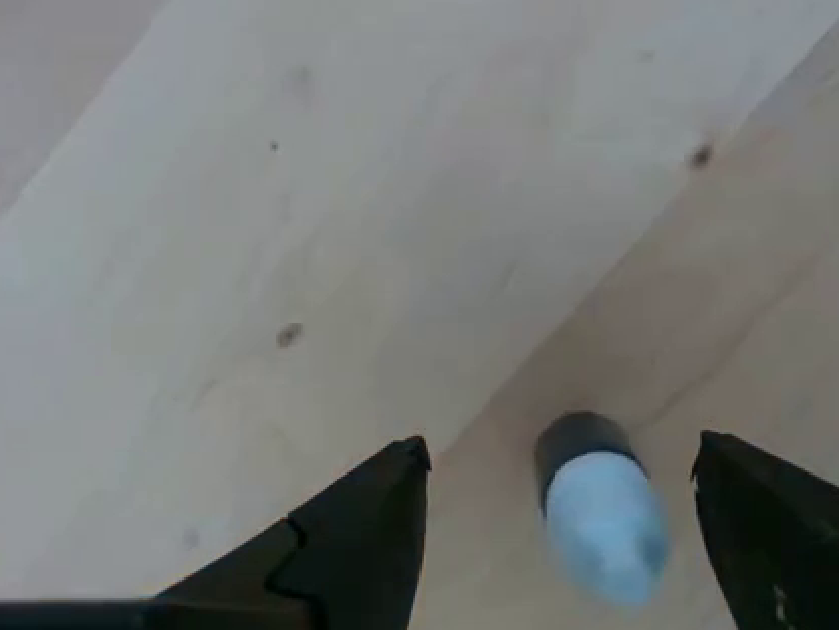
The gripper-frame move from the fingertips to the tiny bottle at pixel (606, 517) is 6 millimetres to the right, 0 millimetres down and 19 millimetres back.
